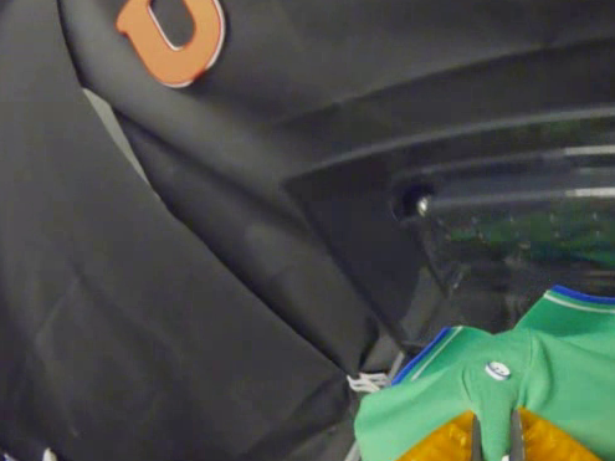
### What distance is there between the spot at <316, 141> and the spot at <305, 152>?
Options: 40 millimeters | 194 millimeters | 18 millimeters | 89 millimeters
40 millimeters

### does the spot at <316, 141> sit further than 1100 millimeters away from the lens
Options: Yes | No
No

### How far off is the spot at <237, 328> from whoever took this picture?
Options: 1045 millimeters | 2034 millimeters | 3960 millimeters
1045 millimeters

